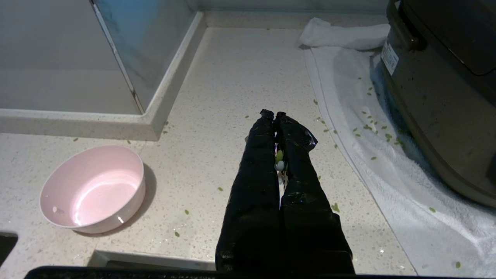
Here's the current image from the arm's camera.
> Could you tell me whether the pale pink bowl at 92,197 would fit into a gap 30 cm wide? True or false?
true
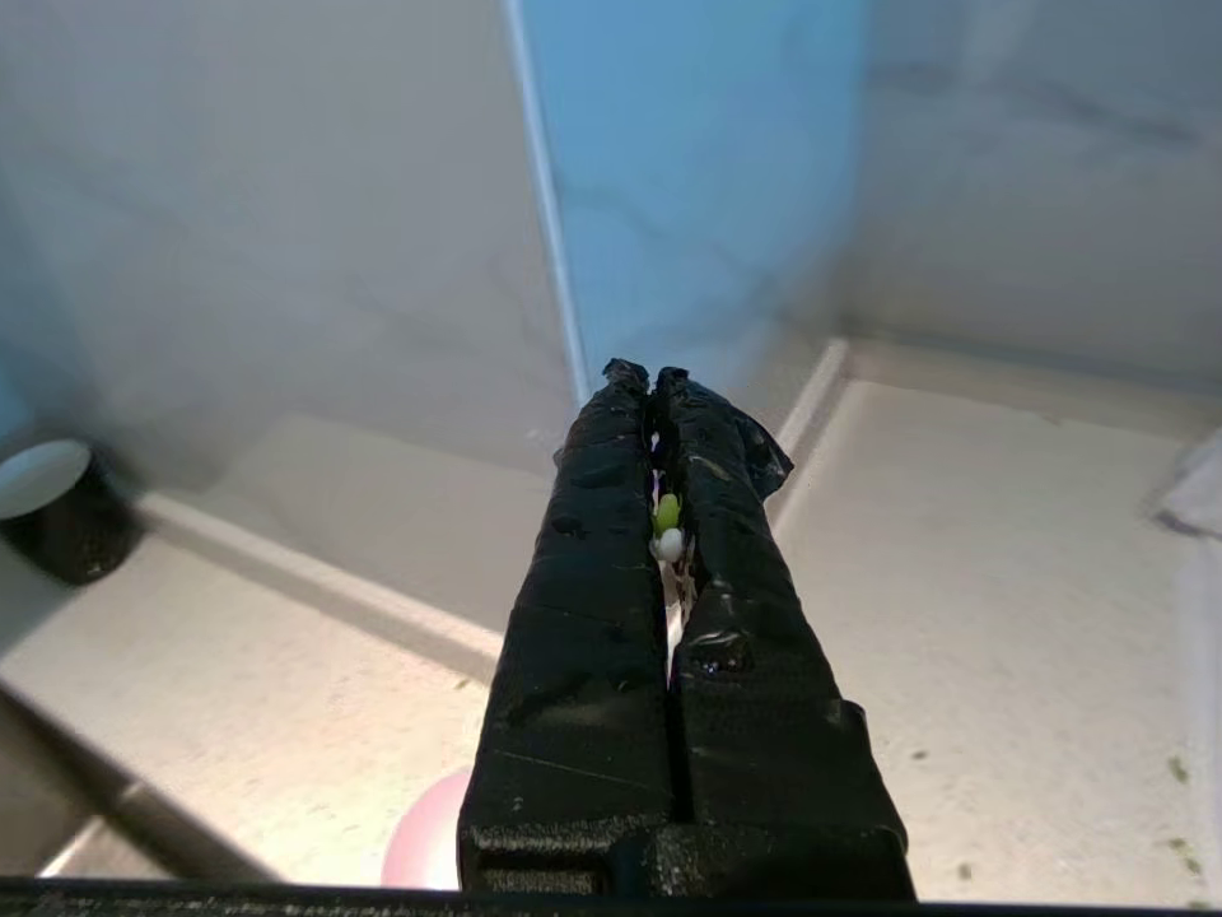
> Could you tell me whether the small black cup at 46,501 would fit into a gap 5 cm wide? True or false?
false
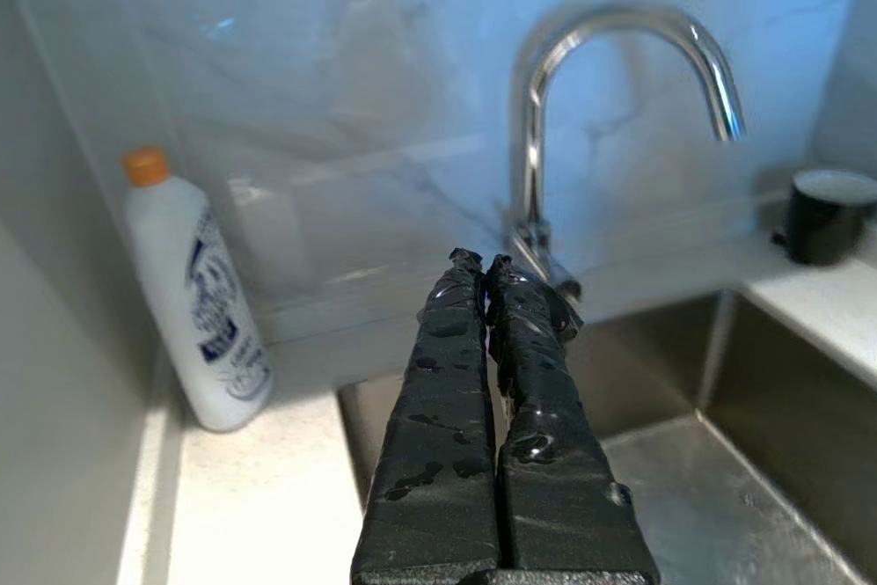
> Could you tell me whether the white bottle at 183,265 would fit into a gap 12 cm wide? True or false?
true
